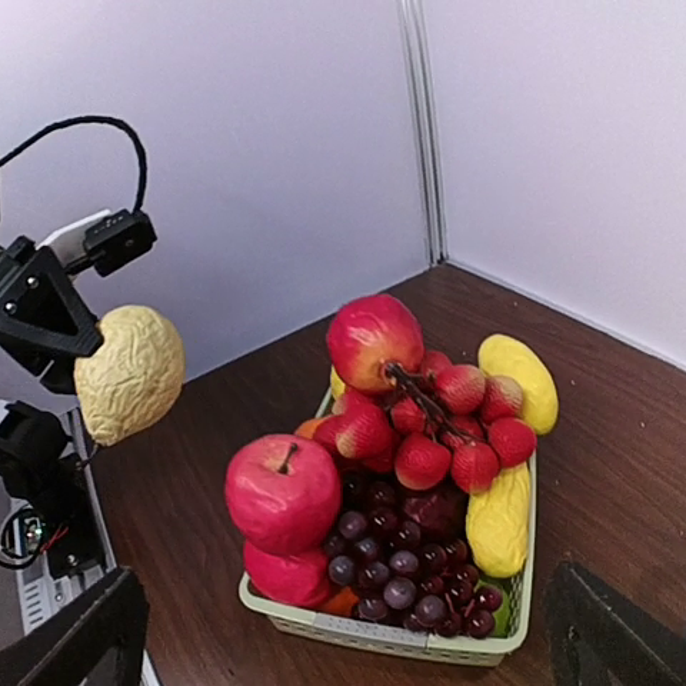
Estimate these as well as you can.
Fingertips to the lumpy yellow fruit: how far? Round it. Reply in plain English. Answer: It measures 20 cm.
